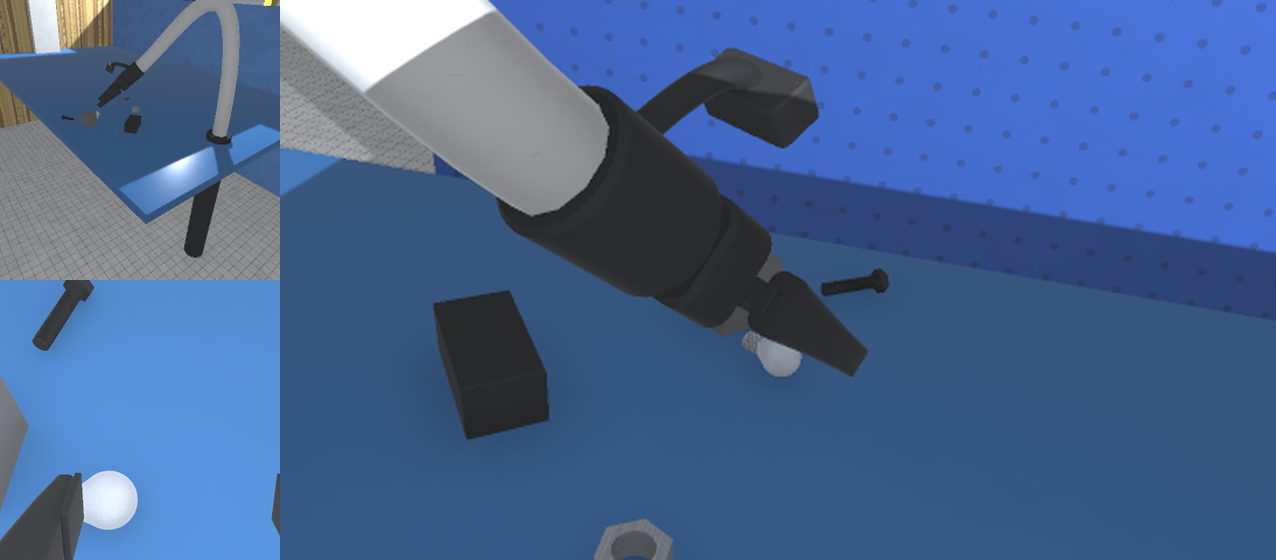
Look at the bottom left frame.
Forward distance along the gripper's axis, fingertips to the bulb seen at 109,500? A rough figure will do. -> The bulb seen at 109,500 lies ahead of the gripper tips, along the gripper axis, by 2 cm.
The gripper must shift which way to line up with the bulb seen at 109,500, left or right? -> The bulb seen at 109,500 lies to the gripper's left.
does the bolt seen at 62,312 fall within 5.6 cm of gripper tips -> no
